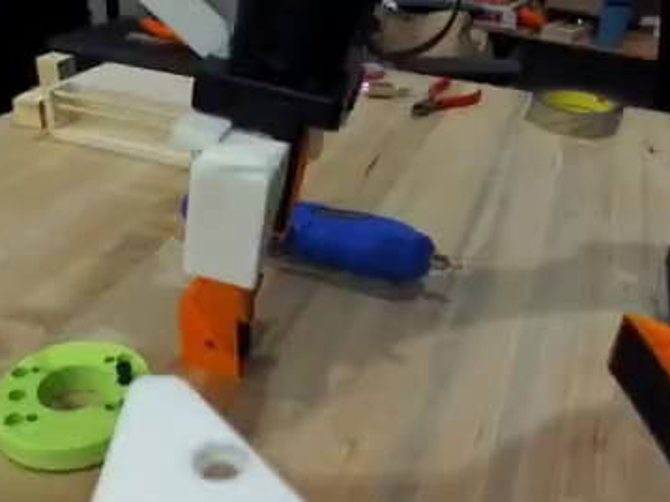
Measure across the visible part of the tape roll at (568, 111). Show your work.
Real size ≈ 10.0 cm
Edges: (531, 108), (620, 118)
Size in pixels = √((620 - 531)² + (118 - 108)²) = 90 px
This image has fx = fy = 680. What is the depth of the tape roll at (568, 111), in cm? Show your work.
Distance = focal length · real size / size in pixels = 680 · 10.0 / 90 = 75.6 cm
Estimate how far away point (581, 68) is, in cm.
228.3
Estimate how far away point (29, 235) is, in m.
0.553
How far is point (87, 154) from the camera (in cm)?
69.4
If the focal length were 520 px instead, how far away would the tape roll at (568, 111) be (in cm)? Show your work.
Distance = focal length · real size / size in pixels = 520 · 10.0 / 90 = 57.8 cm
